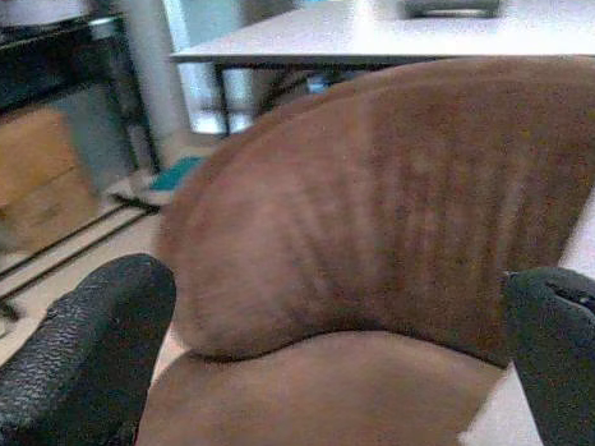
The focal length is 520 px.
Query: Now find how far the surface at column 462, row 208 is from the surface at column 342, row 246. (Unit: m) Reply in plain English.
Result: My estimate is 0.170 meters.
Query: How far is the surface at column 462, row 208 from me, looking through this camera, in m? Reply in plain English.
Result: I'd estimate 0.664 meters.
Query: How much farther from the camera is the surface at column 342, row 246 than the surface at column 540, row 171, in m? Reply in plain English.
Result: Around 0.123 meters, I think.
Query: I'd like the distance from the camera to the surface at column 499, row 145. (Unit: m) Reply in plain English.
Result: Looks like 0.643 meters.
Query: Please report the distance between the lens and the surface at column 307, row 272. (Unit: m) Reply in plain English.
Result: Somewhere near 0.740 meters.
Query: I want to know how far the surface at column 530, row 253 is from the camera. (Unit: m) Reply in plain English.
Result: Roughly 0.618 meters from the viewpoint.
Query: Tell me the distance from the viewpoint to the surface at column 543, row 421. (Unit: m) Reply in plain English.
Result: 0.086 meters from the camera.
Query: How far is the surface at column 530, row 253 located from the surface at column 307, row 272, in m? Reply in plain English.
Result: Approximately 0.291 meters.
